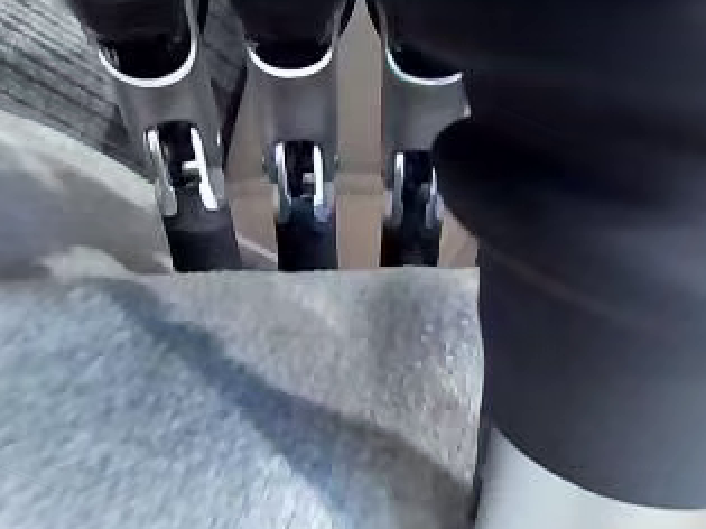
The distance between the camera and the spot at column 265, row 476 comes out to 3.4 inches.
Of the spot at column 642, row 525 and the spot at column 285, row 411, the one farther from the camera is the spot at column 285, row 411.
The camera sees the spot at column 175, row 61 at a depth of 5.0 inches.
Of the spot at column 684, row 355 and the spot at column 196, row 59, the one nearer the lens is the spot at column 684, row 355.
